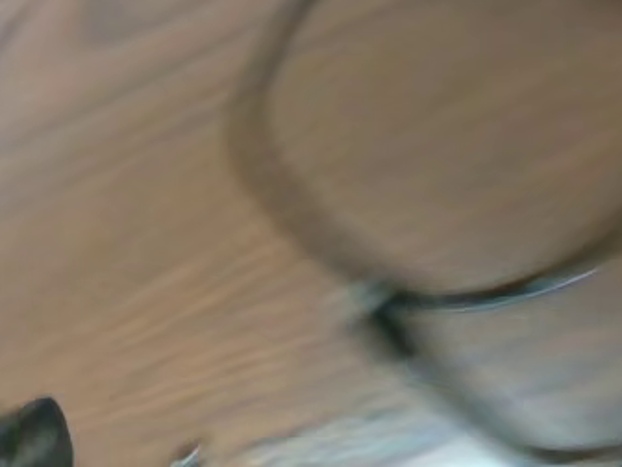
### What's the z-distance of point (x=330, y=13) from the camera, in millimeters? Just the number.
231

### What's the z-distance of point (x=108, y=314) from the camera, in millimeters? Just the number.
295

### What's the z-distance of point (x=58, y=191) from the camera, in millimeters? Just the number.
305

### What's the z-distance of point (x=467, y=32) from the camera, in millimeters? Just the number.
208

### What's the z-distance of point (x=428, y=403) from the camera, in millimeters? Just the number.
223

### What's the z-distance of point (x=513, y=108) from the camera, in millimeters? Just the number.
202

